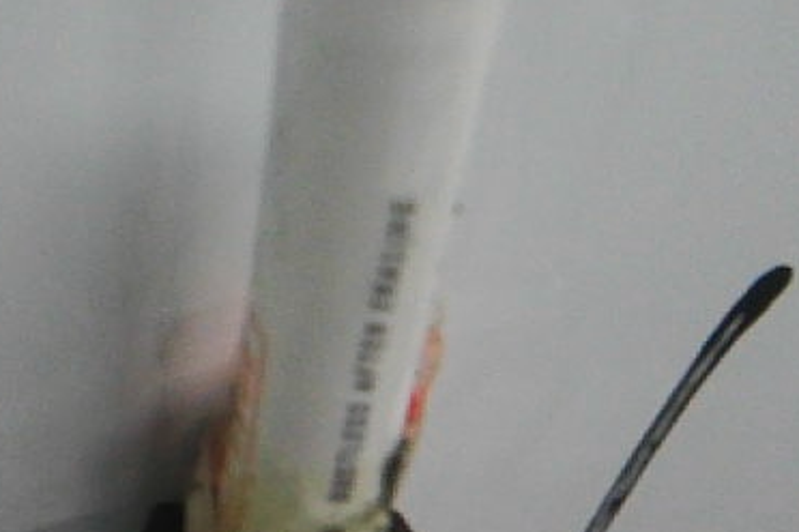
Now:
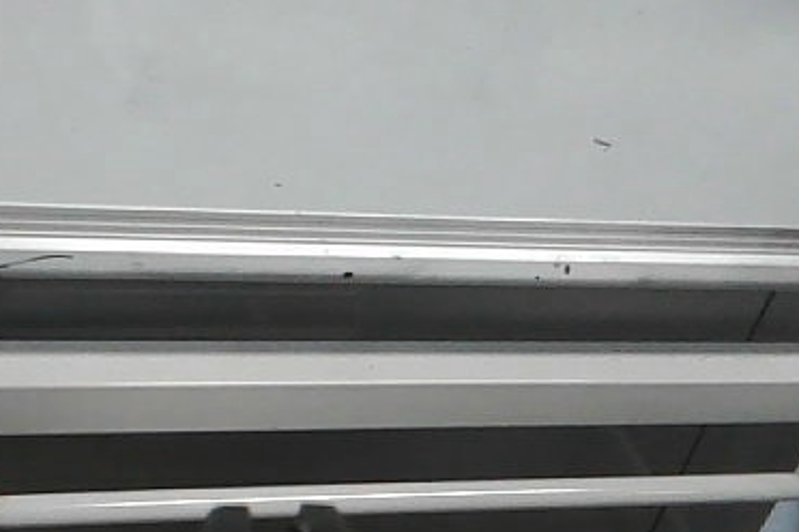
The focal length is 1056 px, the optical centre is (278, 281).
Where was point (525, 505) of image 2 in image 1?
out of view
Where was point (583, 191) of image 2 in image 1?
out of view
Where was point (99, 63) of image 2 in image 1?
out of view
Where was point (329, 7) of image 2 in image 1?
out of view
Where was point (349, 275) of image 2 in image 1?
out of view
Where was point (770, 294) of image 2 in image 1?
out of view
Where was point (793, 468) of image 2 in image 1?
out of view
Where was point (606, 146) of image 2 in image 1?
out of view
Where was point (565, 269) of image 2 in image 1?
out of view
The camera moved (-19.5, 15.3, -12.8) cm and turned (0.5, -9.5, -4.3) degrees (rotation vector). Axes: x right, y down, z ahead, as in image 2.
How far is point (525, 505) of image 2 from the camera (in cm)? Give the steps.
Same point in image 1: out of view, so can't triangulate
Depth by eye ≈ 36.8 cm
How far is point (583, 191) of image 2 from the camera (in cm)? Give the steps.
Same point in image 1: out of view, so can't triangulate
Depth by eye ≈ 29.0 cm
